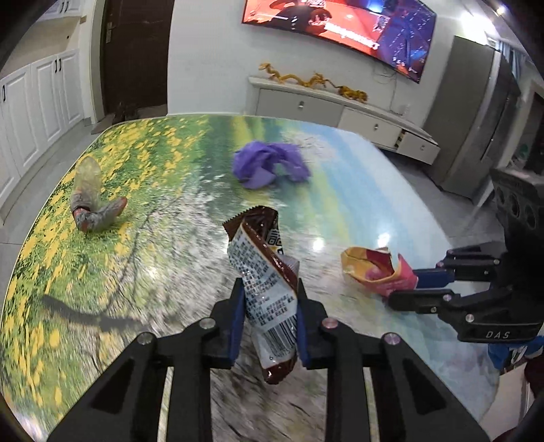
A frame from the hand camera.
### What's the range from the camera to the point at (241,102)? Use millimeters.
1338mm

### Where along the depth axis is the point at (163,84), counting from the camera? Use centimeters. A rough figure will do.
150cm

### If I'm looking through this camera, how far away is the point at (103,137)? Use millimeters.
274mm

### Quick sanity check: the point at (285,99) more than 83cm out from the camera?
yes

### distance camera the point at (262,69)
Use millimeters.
1046mm

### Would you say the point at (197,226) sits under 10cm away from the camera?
no

